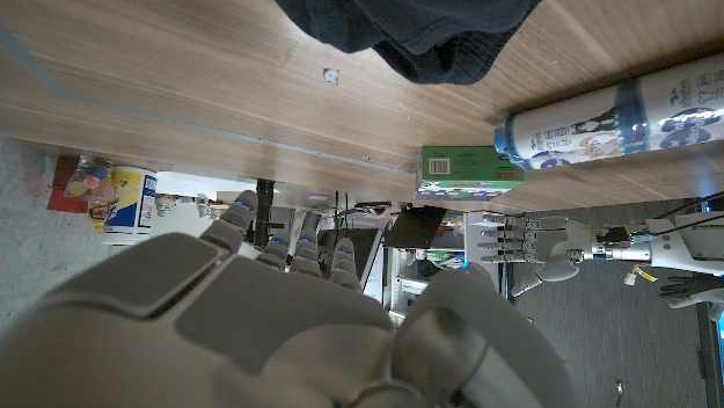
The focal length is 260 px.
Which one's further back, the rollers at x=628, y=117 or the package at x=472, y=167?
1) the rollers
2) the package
2
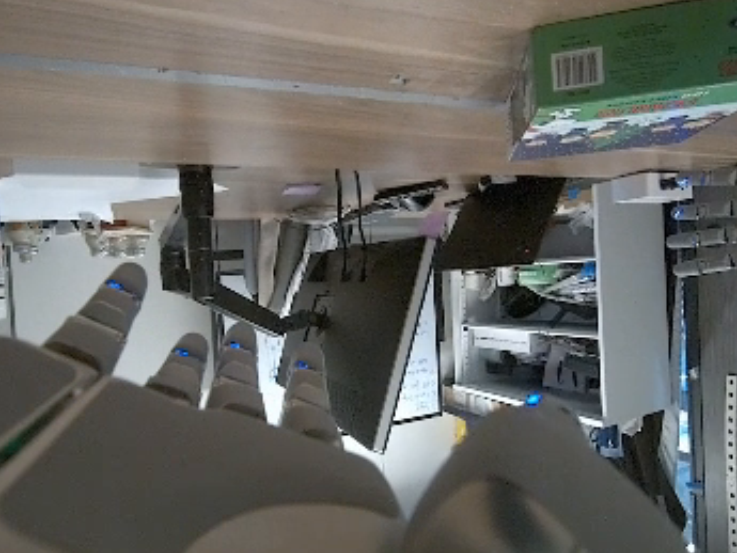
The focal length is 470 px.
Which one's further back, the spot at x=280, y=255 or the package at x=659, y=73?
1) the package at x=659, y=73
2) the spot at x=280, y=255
2
